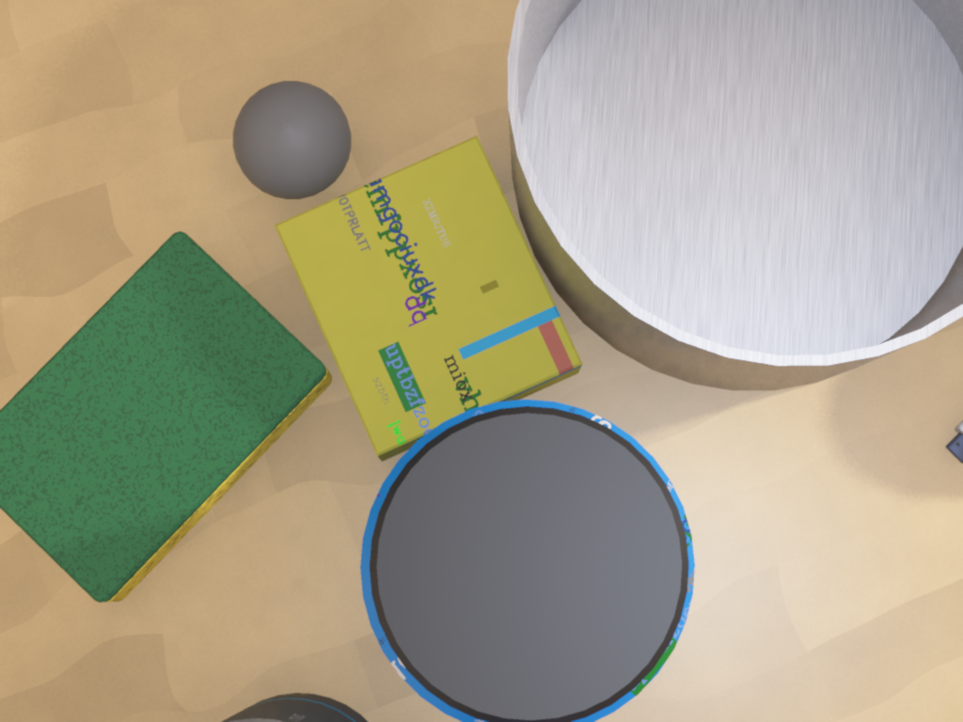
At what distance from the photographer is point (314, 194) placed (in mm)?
611

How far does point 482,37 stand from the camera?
2.089ft

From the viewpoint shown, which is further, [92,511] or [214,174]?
[214,174]

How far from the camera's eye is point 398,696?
610 mm

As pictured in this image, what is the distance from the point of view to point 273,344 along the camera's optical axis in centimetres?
59.4

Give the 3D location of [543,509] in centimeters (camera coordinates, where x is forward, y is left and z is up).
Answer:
(46.6, -1.6, -3.8)

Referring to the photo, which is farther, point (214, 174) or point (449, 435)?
point (214, 174)

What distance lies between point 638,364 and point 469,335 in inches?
2.54

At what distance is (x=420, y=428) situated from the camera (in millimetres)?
591

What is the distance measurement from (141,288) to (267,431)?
0.208 ft

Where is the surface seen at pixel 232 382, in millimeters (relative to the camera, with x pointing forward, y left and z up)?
(593, 81, -7)

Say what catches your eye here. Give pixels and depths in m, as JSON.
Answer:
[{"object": "ball", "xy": [292, 140], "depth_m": 0.592}, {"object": "jar", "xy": [528, 565], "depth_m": 0.464}]

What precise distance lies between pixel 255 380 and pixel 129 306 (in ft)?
0.159

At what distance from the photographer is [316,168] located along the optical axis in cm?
59.9

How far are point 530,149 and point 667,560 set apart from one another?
0.680 feet

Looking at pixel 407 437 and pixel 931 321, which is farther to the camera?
pixel 407 437

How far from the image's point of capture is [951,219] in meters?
0.625

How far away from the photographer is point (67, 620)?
2.011 feet
